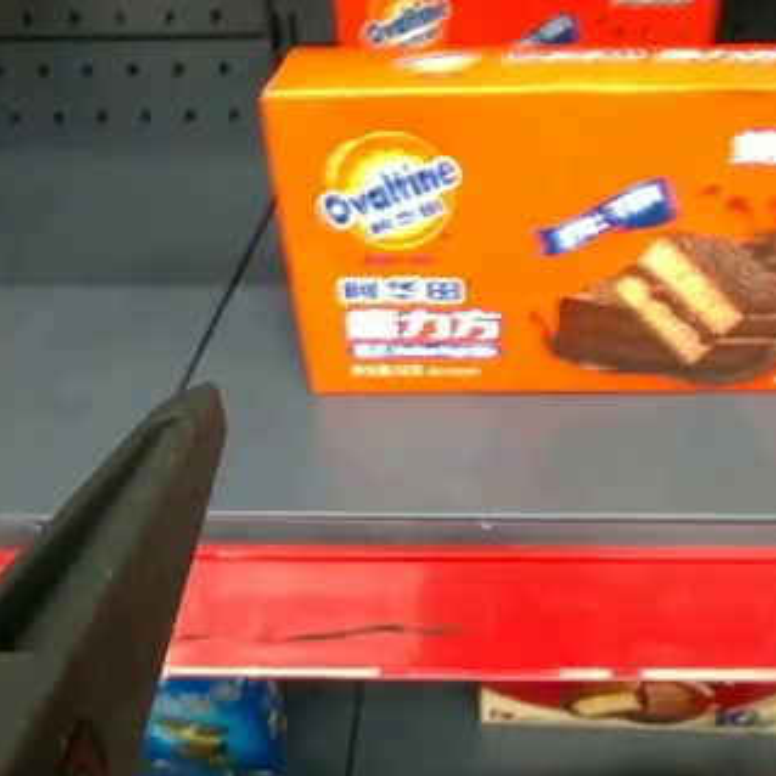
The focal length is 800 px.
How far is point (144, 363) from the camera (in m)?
0.30
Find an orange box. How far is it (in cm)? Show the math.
Location: (587, 217)
Edge pixels: (596, 49), (599, 390)
Size in the image = √((599 − 596)² + (390 − 49)²) = 341 px
True size ≈ 10.9 cm
Depth = focal length × true size ÷ size in the image = 800 × 10.9 ÷ 341 = 25.6 cm
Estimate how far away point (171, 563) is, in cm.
10.1
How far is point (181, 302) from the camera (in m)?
0.33
